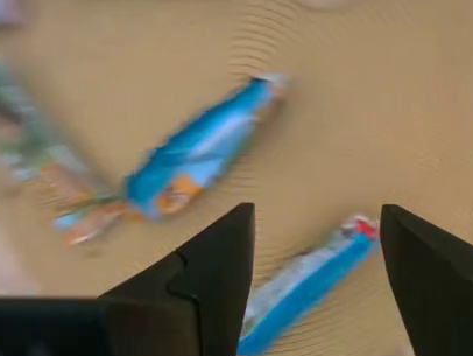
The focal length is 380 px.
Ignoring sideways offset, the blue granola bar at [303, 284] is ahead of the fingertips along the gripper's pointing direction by 8.4 centimetres.
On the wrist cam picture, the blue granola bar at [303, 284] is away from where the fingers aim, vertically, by 9.4 centimetres down.
